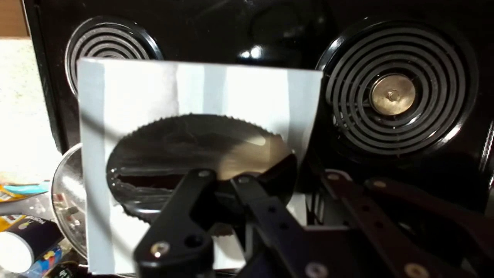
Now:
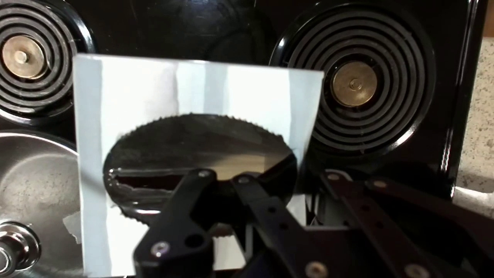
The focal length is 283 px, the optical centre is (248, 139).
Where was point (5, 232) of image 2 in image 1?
hidden
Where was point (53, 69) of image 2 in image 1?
hidden
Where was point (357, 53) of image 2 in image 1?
[396, 66]
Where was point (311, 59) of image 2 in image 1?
[352, 73]
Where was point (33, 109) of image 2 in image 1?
hidden
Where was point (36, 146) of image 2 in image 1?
hidden
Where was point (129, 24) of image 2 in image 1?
[193, 45]
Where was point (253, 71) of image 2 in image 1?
moved
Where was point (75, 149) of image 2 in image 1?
hidden
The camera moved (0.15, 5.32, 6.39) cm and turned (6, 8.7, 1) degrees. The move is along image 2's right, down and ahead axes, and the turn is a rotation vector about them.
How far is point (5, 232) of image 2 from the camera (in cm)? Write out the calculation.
Same point in image 1: hidden, so can't triangulate
Depth by eye ≈ 33.0 cm
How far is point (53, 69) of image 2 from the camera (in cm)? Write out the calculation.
Same point in image 1: hidden, so can't triangulate
Depth by eye ≈ 38.0 cm
